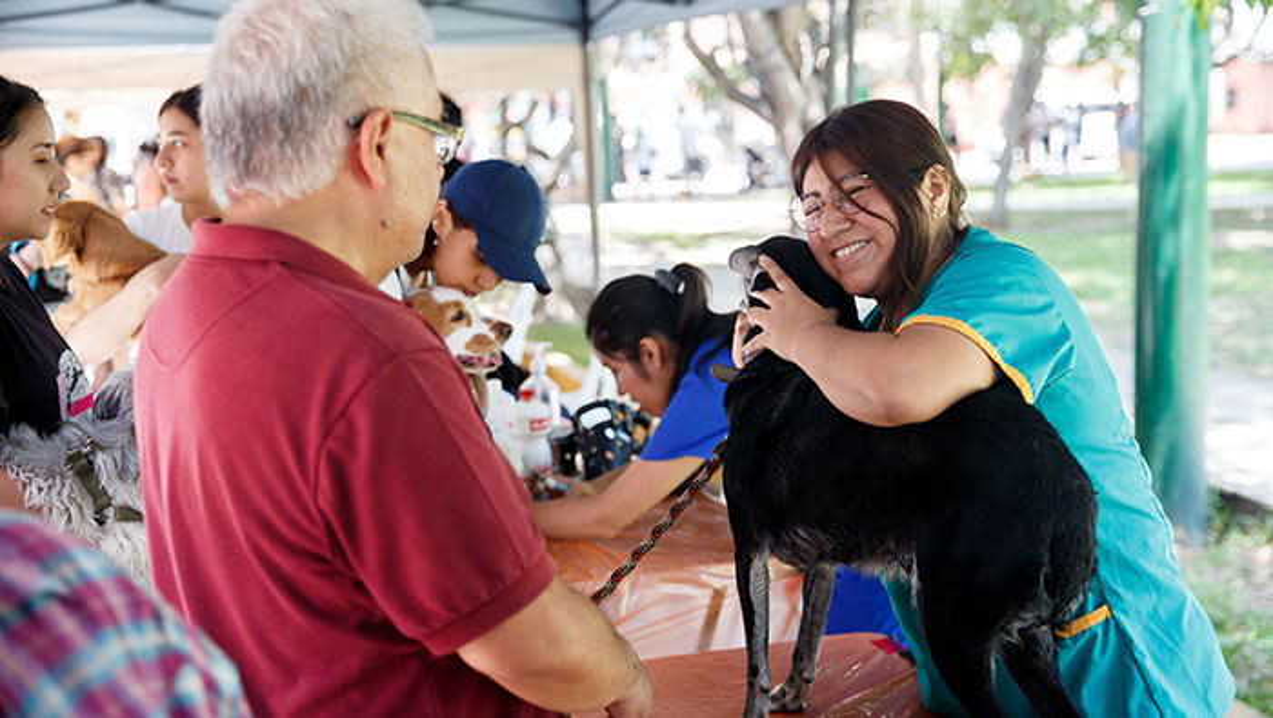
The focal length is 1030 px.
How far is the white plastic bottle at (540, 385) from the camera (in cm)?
455.9
